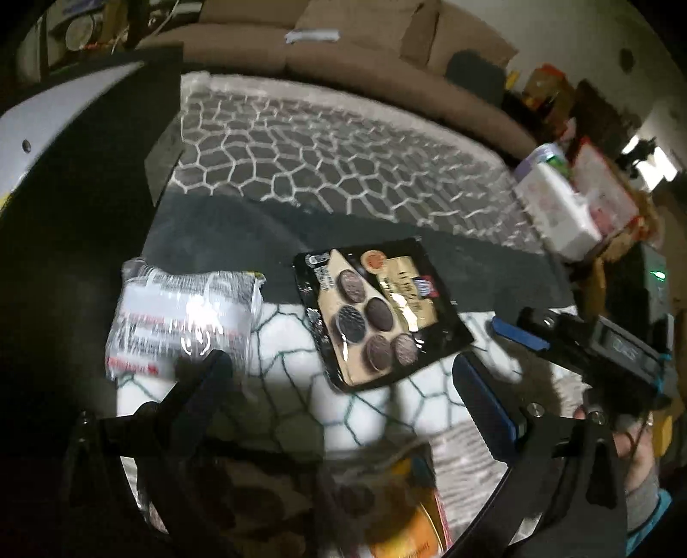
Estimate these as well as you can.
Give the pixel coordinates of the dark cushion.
(474, 69)
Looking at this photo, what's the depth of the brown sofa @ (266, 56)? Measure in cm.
63.1 centimetres
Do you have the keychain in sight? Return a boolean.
False
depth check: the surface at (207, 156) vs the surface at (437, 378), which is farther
The surface at (207, 156)
